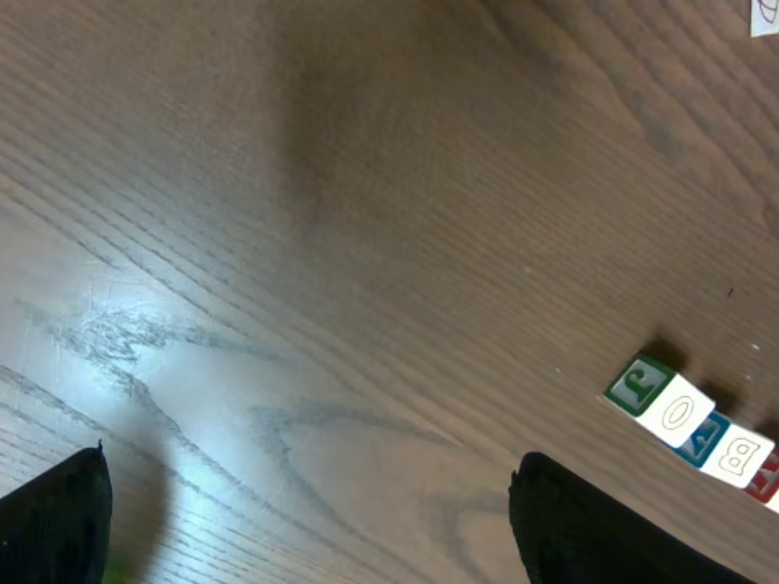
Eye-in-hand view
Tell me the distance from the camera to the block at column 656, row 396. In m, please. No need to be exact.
About 0.26 m.
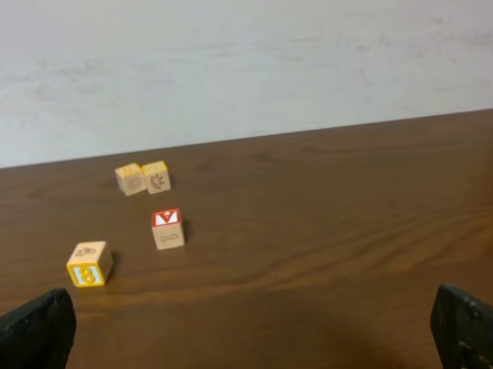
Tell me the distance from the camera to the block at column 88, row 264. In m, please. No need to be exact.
About 0.33 m.
